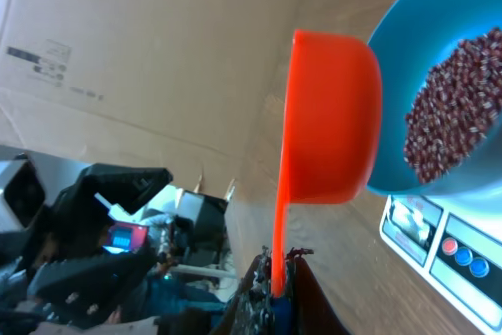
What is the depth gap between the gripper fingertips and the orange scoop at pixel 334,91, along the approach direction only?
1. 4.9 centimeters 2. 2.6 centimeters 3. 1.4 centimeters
2
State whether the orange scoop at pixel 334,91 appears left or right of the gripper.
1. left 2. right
2
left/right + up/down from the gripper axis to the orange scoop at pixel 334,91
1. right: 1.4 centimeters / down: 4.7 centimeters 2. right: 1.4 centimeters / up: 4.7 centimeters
2
